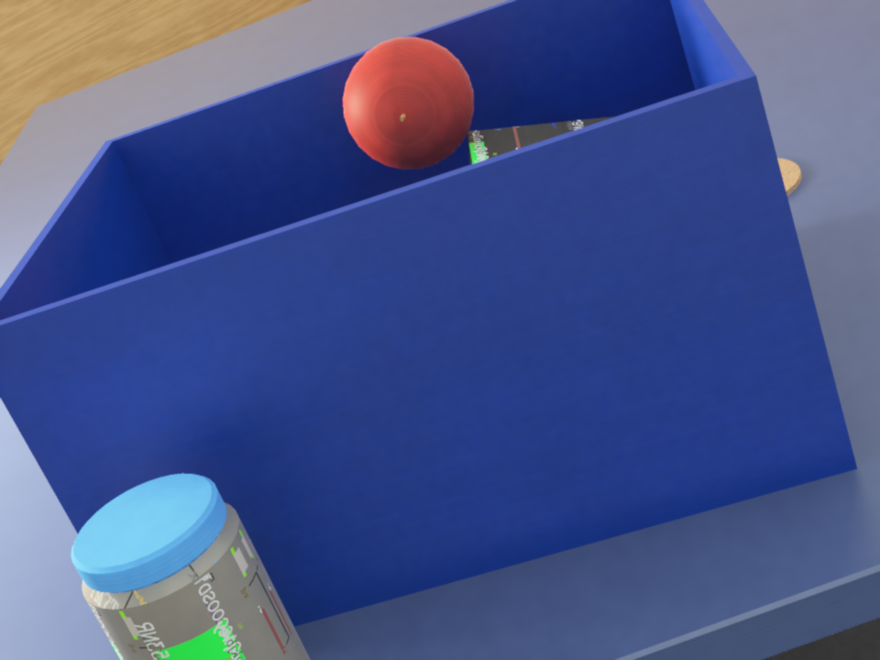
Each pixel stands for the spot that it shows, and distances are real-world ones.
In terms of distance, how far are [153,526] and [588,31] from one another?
457mm

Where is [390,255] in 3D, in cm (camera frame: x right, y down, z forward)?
(-2.3, -3.6, 65.5)

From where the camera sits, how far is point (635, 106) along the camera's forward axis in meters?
0.923

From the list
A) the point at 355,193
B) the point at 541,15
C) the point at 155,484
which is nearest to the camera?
the point at 155,484

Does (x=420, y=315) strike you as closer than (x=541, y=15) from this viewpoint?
Yes

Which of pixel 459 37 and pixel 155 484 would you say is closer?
pixel 155 484

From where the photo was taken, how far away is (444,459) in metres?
0.706

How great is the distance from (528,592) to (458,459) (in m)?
0.078

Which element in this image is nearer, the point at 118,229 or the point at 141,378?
the point at 141,378

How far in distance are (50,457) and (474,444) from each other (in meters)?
0.219

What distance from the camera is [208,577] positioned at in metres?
0.620

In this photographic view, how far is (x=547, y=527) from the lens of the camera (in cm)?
72.4

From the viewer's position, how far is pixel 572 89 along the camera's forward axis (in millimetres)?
918

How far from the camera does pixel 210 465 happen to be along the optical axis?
709 millimetres

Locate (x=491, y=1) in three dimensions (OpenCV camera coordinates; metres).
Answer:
(0.071, -0.453, 1.886)

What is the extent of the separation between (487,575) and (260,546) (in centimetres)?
12.2

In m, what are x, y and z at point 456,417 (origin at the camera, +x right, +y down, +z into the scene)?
(0.008, 0.044, 0.695)

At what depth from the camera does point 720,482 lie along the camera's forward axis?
710mm

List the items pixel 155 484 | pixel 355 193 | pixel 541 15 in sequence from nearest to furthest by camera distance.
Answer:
1. pixel 155 484
2. pixel 541 15
3. pixel 355 193

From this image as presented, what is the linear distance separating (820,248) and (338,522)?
0.405m

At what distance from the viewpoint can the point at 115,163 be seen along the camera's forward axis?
931mm

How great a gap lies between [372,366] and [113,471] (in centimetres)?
15.0

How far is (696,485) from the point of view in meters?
0.711
